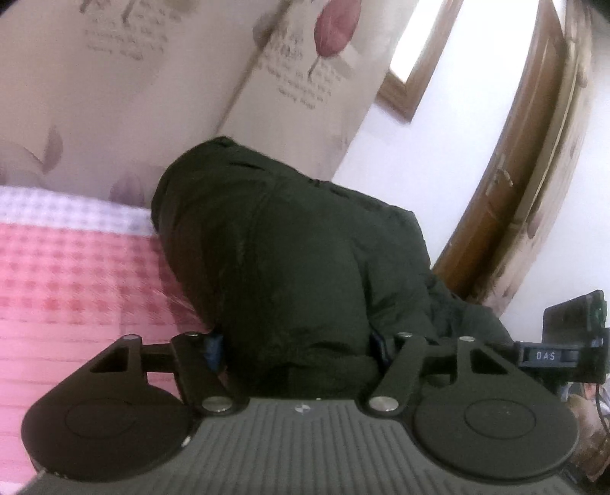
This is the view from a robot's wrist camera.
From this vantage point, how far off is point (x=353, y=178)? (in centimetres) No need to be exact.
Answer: About 57 cm.
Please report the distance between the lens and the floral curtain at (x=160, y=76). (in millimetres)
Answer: I'd say 279 mm.
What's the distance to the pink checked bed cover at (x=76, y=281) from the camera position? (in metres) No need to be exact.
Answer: It's about 0.20 m away.
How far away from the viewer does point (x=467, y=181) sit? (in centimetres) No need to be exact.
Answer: I'd estimate 82 cm.
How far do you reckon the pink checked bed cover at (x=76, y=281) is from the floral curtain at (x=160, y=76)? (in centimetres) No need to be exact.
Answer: The distance is about 27 cm.
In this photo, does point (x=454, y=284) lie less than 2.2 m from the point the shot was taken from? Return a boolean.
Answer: True
